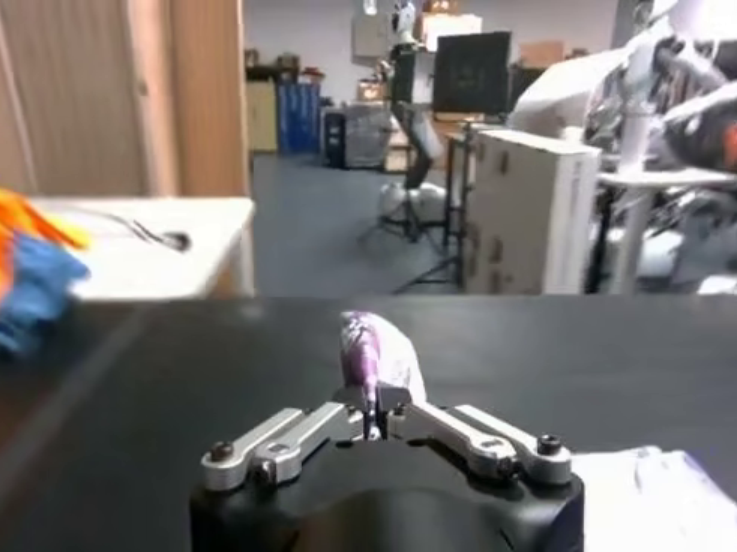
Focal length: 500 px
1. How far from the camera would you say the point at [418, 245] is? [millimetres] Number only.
3388
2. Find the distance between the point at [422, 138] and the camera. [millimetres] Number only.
3481
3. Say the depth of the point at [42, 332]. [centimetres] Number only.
52.9
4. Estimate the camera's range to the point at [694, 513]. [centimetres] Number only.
31.7
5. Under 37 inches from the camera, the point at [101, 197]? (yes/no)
no
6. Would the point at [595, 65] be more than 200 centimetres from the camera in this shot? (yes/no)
yes
